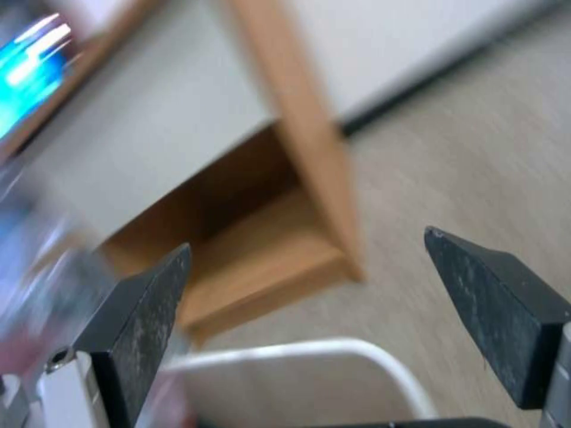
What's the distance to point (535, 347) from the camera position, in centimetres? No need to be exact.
7cm
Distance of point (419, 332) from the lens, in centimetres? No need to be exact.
44cm
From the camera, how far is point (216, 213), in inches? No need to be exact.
32in
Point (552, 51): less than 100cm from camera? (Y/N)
Y
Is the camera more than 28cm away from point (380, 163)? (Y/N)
Y
